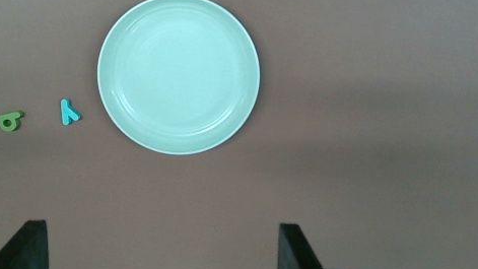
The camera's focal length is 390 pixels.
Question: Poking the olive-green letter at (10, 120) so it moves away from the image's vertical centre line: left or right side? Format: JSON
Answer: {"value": "right"}

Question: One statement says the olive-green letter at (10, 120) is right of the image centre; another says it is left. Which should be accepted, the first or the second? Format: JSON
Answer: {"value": "the second"}

